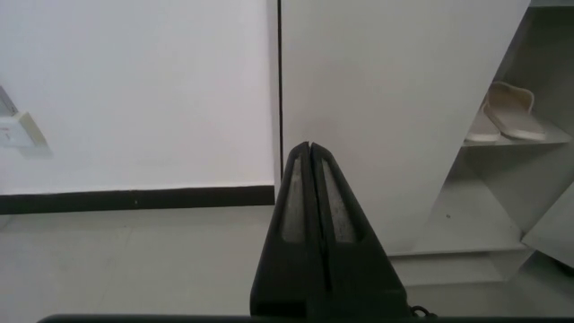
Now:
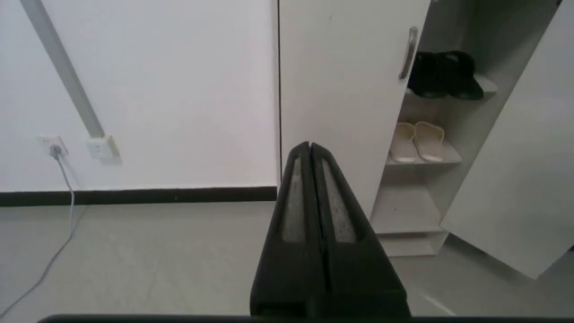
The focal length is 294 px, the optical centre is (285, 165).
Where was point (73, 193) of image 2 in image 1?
out of view
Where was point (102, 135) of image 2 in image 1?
[13, 113]
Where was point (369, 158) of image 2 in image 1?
[435, 129]
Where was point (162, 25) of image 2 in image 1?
out of view
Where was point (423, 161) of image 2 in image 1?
[510, 140]
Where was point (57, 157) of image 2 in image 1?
out of view
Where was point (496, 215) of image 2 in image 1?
out of view
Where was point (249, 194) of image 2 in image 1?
[236, 197]
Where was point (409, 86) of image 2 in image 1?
out of view
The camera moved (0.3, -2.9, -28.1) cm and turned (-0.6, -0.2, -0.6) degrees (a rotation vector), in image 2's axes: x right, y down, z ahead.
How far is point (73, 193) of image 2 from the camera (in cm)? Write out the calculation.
In image 1: out of view, so can't triangulate
Estimated depth: about 99.5 cm
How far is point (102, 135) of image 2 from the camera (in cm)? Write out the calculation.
In image 1: (13, 113)
Lens distortion: small
Corrected for the turn = (13, 113) rotated by (0.6, 0.2, 0.6) degrees = (15, 107)
Parallax in x = 15 - 102 = -87 px
Pixels from centre = 15 - 285 = -270 px
Depth = (focal length * move right - pixels from centre * move ahead) / parallax = (294 * 0.3 - (-270) * (-28.1)) / (-87) = (88.2 - 7587) / (-87) = -7498.8 / (-87) = 86.2 cm
